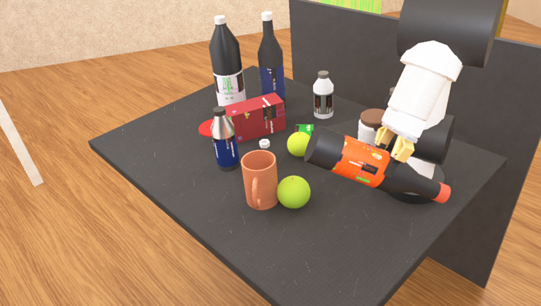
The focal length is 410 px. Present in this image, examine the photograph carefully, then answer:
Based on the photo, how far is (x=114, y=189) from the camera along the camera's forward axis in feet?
7.425

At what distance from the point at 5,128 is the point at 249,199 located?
5.833ft

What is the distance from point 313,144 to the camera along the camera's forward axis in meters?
0.610

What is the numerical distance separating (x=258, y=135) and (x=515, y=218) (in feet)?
4.504

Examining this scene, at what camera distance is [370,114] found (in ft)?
3.172

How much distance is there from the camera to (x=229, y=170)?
1.066 m

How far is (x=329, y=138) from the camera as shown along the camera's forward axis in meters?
0.599

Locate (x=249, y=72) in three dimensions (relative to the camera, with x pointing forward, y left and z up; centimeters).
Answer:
(156.0, 8.2, 30.8)

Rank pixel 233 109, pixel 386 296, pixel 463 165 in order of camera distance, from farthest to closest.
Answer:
pixel 233 109 > pixel 463 165 > pixel 386 296

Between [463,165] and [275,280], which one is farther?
[463,165]

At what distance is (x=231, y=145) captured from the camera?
1.027 metres

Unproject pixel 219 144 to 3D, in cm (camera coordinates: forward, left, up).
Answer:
(101.9, 12.6, 2.1)

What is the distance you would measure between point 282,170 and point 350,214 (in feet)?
0.741

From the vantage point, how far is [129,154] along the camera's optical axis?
1170mm

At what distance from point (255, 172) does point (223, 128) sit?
0.177 meters

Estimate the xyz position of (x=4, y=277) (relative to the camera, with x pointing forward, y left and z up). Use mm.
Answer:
(1815, 1182, -553)

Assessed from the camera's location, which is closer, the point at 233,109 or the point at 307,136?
the point at 307,136

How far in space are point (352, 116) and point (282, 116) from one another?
0.223 meters

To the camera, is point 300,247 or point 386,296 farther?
point 300,247

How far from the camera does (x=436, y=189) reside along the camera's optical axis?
63.5cm

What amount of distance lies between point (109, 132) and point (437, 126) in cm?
95.7

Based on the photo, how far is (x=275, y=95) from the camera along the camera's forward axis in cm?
119.0

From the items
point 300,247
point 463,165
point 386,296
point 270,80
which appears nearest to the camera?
point 386,296
